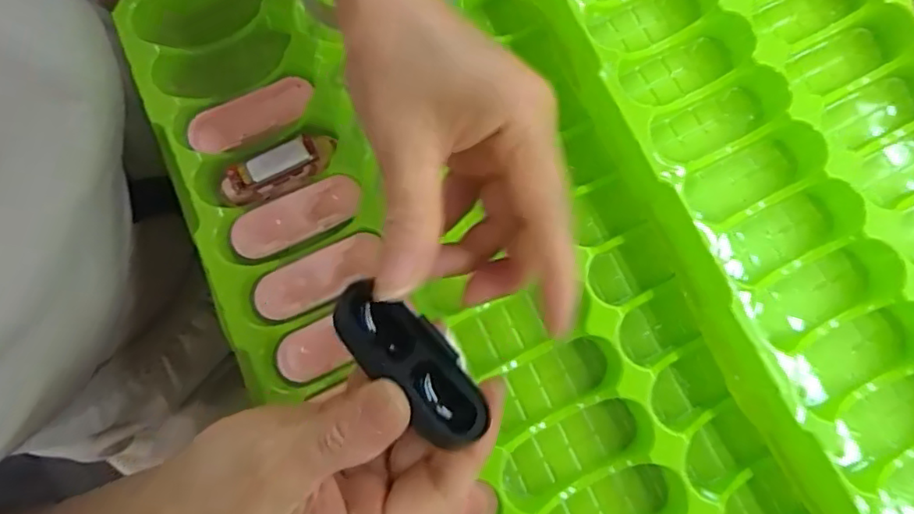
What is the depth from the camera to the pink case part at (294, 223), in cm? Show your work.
Edges: (231, 246), (359, 189)
Real span across the view ≈ 6.9 cm
Apparent span = √((359 − 231)² + (246 − 189)²) = 140 px
Focal length ≈ 590 px
Distance = focal length × real span / apparent span = 590 × 6.9 / 140 = 29.1 cm
